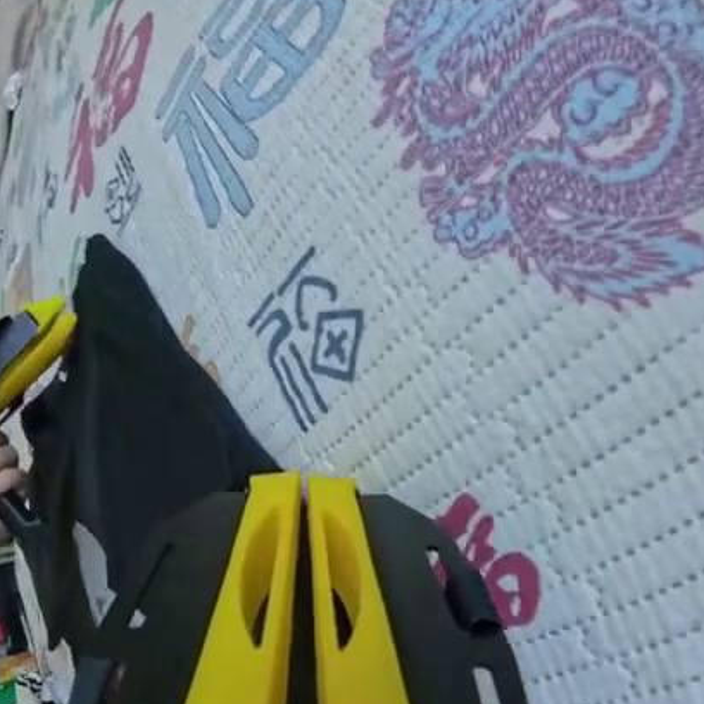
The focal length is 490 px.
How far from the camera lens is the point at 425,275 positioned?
0.442 feet

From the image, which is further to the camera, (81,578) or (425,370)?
(81,578)

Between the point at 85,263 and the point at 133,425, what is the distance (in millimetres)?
132

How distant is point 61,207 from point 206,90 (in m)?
0.246

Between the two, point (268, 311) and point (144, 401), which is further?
point (144, 401)

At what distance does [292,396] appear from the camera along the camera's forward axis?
0.547 feet

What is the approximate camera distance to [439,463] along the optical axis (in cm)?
12.7

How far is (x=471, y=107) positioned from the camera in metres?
0.128

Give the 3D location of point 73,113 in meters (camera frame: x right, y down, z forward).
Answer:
(-0.249, -0.243, 0.399)

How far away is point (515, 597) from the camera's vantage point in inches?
4.24

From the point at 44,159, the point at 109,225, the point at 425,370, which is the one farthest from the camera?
the point at 44,159

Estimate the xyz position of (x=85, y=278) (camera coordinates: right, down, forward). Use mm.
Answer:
(-174, -57, 299)

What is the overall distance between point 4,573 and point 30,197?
1746 mm

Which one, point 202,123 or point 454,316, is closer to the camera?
point 454,316

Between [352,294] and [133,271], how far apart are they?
0.160m

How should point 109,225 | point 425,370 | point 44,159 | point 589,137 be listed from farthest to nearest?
1. point 44,159
2. point 109,225
3. point 425,370
4. point 589,137

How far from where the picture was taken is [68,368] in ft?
1.095

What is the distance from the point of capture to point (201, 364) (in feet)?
0.679

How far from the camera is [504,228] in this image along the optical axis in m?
0.121

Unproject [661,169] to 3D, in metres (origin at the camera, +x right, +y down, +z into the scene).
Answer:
(0.068, -0.044, 0.097)

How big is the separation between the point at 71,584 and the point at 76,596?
0.045 ft

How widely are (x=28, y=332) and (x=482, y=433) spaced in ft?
1.016

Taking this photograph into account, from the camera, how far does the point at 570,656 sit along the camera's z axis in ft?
0.314
